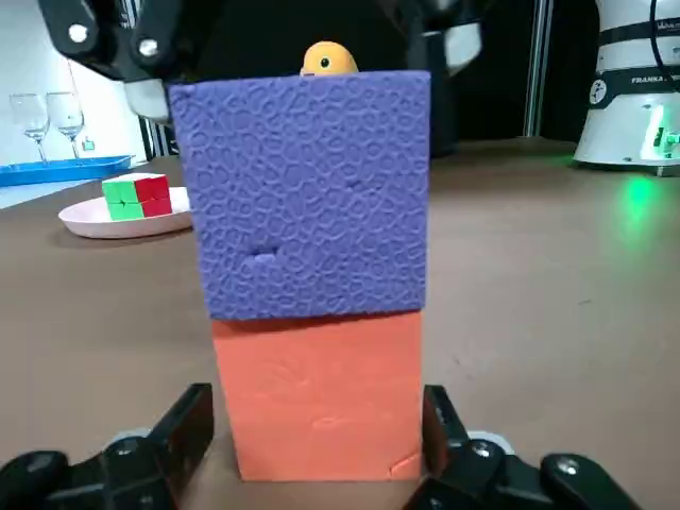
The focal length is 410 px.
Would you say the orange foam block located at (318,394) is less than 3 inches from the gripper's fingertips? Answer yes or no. yes
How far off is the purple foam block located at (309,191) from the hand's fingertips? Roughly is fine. 8 centimeters
